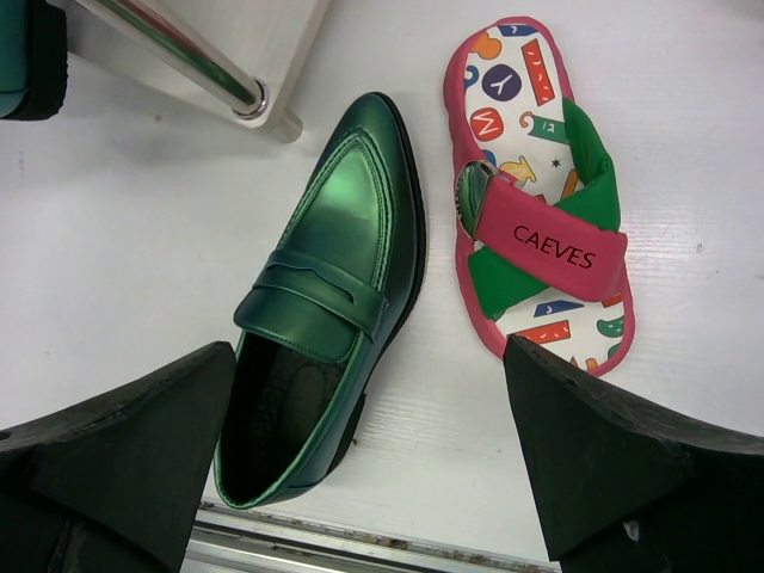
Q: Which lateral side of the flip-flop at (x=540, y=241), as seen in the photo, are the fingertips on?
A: left
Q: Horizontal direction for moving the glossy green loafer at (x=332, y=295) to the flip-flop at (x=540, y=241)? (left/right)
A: right
